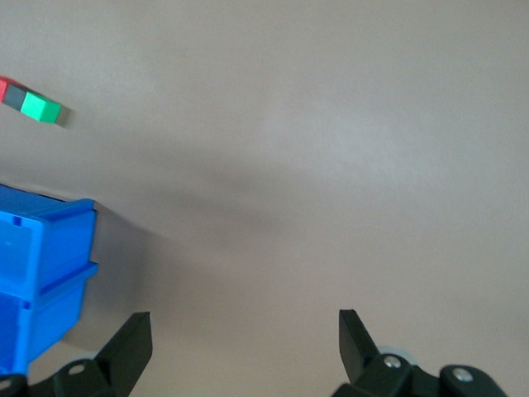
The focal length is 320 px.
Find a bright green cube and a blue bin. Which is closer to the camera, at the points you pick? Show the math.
Bright green cube: pixel (37, 107), depth ≈ 51.4 cm
Blue bin: pixel (46, 233), depth ≈ 42.6 cm
Comparison: 42.6 < 51.4
Closer: blue bin
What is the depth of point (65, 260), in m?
0.50
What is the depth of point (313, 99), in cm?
50.1
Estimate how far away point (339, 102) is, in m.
0.50
